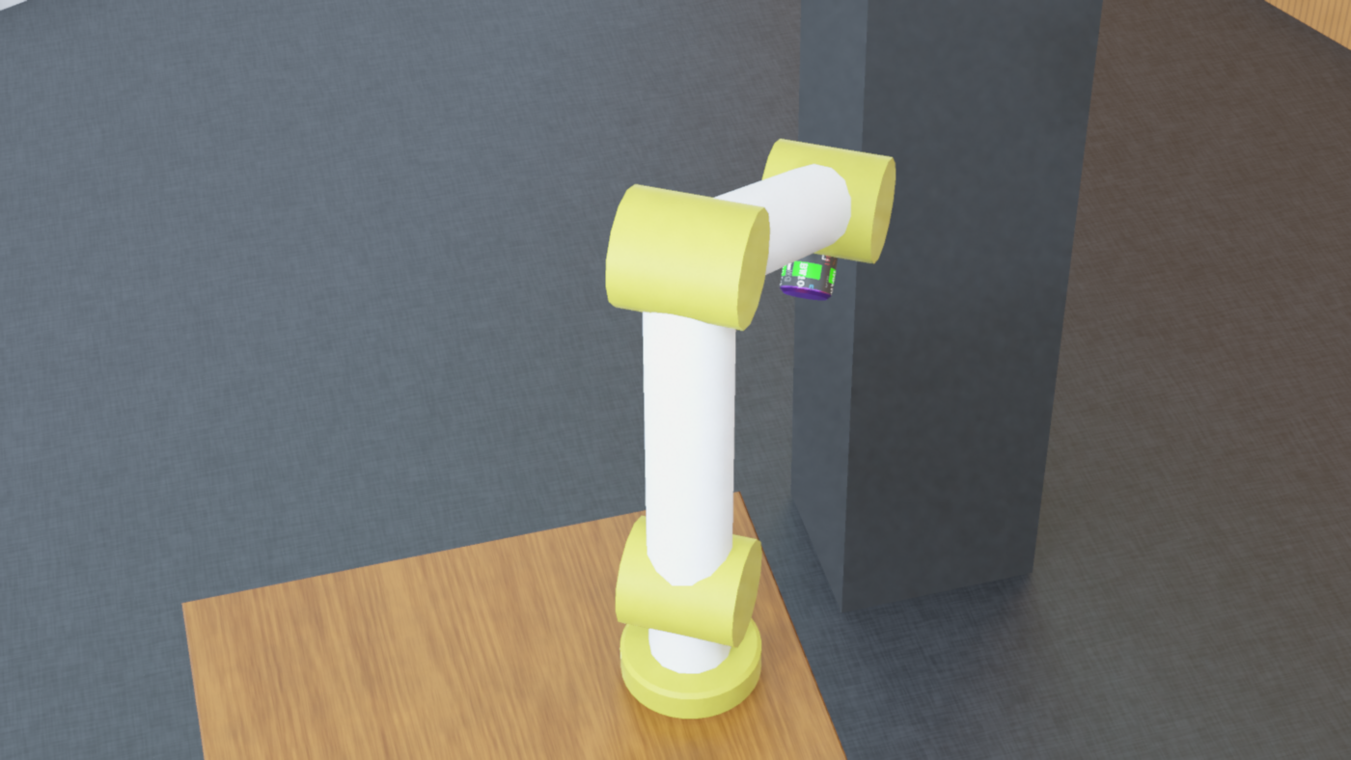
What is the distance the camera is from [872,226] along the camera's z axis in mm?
2134

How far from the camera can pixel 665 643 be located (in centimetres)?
211.9

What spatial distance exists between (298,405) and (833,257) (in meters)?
1.668

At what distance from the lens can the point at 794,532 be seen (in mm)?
3602

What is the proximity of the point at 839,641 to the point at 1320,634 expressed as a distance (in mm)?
704

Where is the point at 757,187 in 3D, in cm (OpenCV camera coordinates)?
(7.0, -16.4, 200.1)

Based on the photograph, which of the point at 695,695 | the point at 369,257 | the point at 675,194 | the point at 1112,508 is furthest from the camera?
the point at 369,257

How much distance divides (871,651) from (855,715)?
0.123 metres

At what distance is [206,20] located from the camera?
15.332ft

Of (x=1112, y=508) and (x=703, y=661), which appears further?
(x=1112, y=508)

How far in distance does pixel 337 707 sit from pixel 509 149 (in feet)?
7.539

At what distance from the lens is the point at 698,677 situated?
2.131m

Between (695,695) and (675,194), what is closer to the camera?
(675,194)

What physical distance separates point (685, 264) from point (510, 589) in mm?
551

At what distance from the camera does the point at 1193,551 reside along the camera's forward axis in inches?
140.08

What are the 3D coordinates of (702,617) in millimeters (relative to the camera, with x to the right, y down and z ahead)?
(23, 209, 2061)

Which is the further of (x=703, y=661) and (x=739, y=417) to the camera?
(x=739, y=417)

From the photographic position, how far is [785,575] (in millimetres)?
3537

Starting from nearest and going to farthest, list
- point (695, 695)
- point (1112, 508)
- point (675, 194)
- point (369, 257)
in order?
point (675, 194)
point (695, 695)
point (1112, 508)
point (369, 257)

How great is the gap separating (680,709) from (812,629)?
134.5 centimetres

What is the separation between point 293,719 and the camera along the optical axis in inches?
84.58

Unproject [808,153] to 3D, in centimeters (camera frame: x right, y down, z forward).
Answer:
(12.2, -20.9, 216.2)

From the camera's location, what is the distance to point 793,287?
2.360 metres
